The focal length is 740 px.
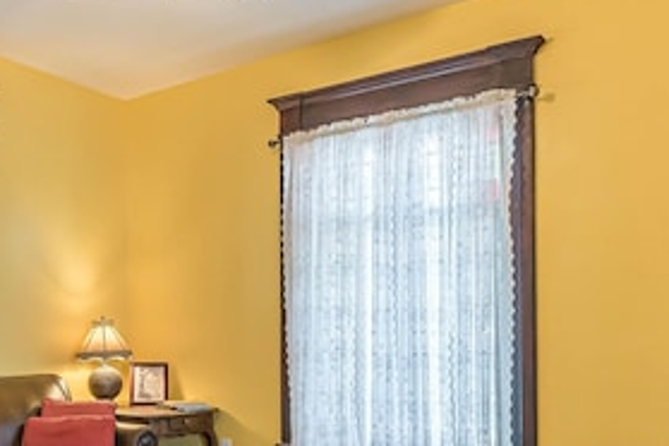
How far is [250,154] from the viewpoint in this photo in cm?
483

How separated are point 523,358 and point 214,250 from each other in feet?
6.83

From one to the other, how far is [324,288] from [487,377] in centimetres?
105

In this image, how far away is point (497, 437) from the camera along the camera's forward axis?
3.77 metres

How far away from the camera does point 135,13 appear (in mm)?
4057

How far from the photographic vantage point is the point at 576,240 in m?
3.82

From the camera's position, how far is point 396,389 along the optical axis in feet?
13.2

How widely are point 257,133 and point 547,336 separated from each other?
2.15m

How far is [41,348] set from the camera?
4.51 metres

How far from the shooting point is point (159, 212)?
203 inches

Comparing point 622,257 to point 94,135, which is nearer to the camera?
point 622,257

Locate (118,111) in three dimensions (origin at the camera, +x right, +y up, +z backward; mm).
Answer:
(-1591, 807, -5415)

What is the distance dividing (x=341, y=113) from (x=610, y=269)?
5.57 feet

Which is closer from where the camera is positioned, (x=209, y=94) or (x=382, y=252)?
(x=382, y=252)

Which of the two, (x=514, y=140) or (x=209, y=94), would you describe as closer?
(x=514, y=140)

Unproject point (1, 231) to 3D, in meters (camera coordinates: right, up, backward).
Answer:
(-2.06, -0.04, -4.36)

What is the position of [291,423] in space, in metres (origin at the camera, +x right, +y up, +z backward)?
(-0.26, -1.20, -4.36)

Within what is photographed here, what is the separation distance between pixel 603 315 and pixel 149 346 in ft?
9.62

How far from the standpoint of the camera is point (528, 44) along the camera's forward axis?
4.00m

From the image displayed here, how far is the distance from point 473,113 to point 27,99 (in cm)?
274

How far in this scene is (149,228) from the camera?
5.20 metres
